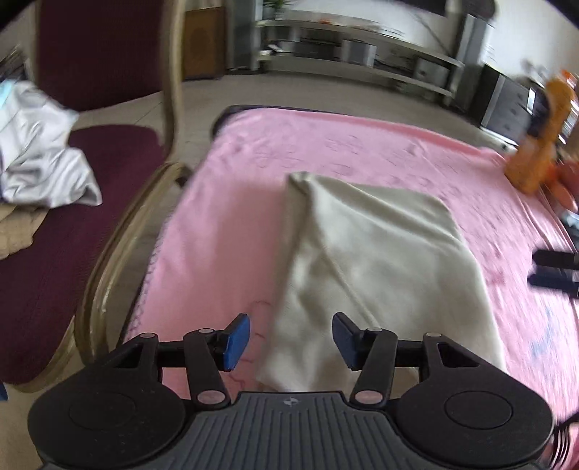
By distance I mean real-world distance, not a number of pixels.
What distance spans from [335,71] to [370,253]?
2.192 m

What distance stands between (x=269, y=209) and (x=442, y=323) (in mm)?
200

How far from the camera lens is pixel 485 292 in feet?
0.690

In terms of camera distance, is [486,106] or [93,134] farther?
[486,106]

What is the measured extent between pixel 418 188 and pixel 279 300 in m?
0.252

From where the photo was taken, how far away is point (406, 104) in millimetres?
1664

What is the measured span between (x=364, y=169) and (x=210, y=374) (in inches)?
13.12

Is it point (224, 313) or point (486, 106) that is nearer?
point (224, 313)

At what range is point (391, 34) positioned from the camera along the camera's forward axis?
1450 mm

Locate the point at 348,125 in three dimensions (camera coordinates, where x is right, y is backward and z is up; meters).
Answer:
(0.099, -0.429, 0.228)

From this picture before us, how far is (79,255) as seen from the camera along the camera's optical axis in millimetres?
178

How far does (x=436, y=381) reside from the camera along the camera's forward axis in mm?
61

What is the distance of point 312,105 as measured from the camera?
4.651ft

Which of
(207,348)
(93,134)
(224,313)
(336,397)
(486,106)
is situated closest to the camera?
(336,397)

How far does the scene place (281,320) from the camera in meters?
0.189

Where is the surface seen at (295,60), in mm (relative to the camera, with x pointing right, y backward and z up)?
(27, -1694, 1516)

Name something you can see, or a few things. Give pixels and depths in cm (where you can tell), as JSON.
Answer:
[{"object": "pink blanket", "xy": [232, 231], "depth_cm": 25.5}, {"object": "maroon chair", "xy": [109, 174], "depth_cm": 22.7}, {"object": "orange bottle", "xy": [539, 145]}]

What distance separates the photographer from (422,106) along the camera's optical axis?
170.9 centimetres
